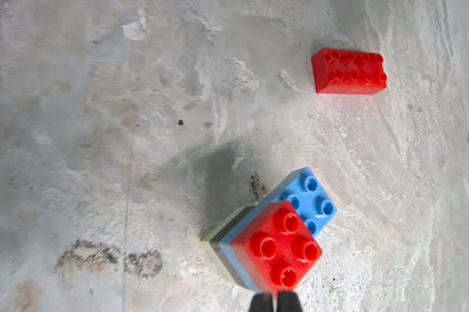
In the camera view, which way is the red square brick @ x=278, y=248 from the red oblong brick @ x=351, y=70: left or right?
left
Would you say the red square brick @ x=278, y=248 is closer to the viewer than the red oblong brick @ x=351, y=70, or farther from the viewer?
closer
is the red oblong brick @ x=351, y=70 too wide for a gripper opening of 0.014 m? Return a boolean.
true
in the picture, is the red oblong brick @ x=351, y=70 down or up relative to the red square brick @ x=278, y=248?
up
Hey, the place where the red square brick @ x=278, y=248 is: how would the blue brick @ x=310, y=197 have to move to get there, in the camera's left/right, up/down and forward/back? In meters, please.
0.019 to the left, then 0.017 down, then 0.030 back
